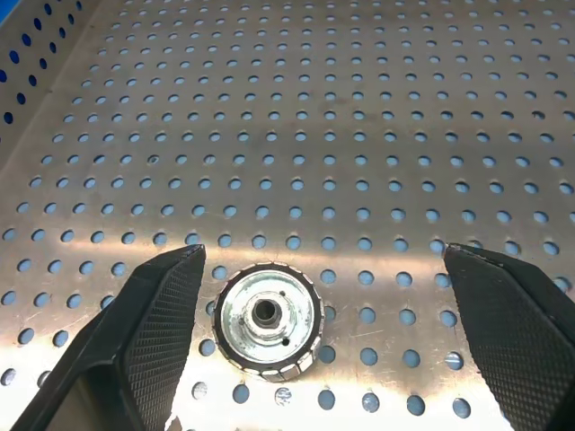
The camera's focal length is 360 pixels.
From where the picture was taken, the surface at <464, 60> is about 0.256 m away.
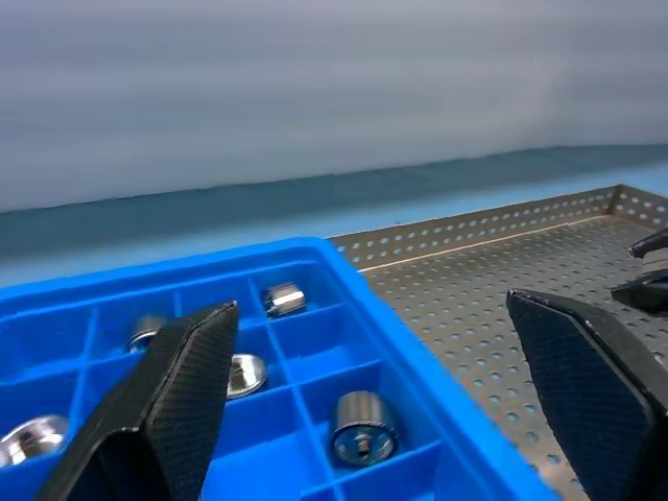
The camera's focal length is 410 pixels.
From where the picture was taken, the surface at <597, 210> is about 0.490 m away.
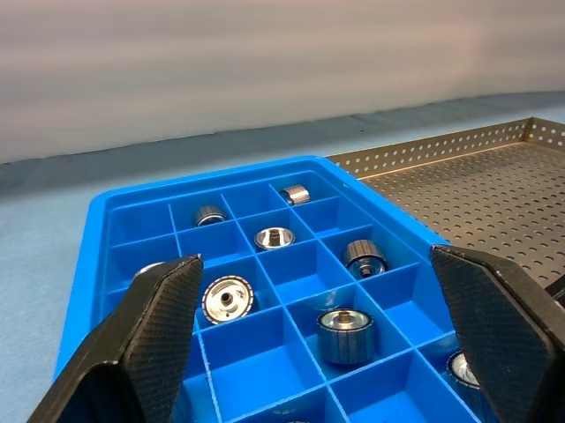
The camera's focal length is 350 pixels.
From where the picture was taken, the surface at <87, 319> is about 0.180 m away.
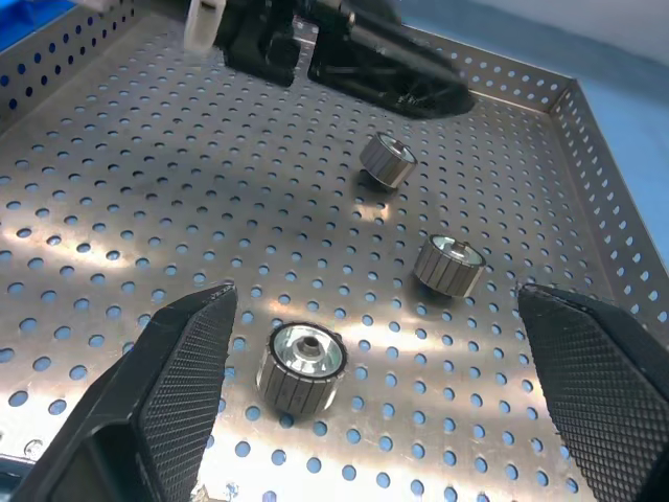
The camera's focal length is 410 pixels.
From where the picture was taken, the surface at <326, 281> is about 0.237 m away.
